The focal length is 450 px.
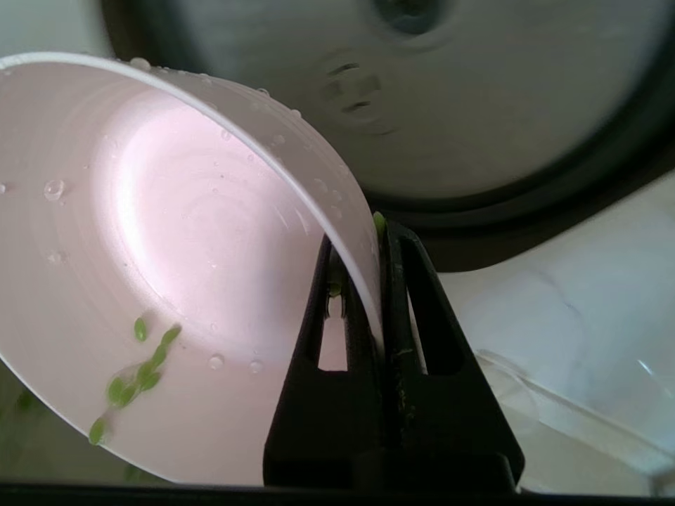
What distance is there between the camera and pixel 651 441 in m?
0.538

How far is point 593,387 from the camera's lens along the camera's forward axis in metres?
0.517

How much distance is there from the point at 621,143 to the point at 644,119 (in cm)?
1.3

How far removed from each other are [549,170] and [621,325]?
33.6 cm

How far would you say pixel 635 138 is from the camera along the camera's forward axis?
18.8 centimetres

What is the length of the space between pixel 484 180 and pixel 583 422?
43.8 centimetres

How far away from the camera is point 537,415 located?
541 millimetres

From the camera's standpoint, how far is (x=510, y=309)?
0.490 m

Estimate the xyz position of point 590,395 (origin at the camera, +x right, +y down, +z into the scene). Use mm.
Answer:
(292, 164, 523)

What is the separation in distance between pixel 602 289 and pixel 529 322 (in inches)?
3.09

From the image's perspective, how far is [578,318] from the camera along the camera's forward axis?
1.570 feet

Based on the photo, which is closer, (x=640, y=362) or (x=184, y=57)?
(x=184, y=57)

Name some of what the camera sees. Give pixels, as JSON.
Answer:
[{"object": "bowl", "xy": [156, 231]}]

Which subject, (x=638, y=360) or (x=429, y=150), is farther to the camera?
(x=638, y=360)

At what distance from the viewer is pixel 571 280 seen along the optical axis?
18.06 inches

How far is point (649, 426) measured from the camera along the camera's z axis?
0.527 m

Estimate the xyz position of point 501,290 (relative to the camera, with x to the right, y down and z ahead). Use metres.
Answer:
(0.173, 0.040, 0.481)
